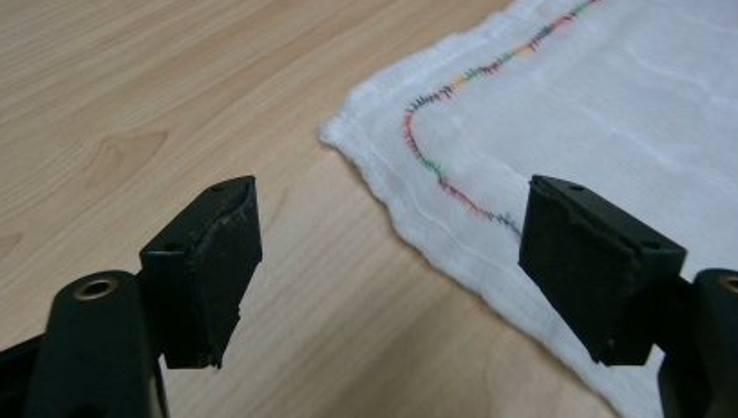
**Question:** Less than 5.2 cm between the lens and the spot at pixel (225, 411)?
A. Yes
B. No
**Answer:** B

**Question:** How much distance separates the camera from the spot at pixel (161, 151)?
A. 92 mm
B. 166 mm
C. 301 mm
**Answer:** B

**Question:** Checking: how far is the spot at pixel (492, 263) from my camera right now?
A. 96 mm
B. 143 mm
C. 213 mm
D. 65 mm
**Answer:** B

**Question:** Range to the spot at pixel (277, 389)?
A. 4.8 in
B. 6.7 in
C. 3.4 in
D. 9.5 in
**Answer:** A

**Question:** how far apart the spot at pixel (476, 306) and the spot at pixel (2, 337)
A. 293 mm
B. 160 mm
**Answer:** B

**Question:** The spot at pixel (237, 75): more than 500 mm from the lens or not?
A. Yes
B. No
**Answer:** B

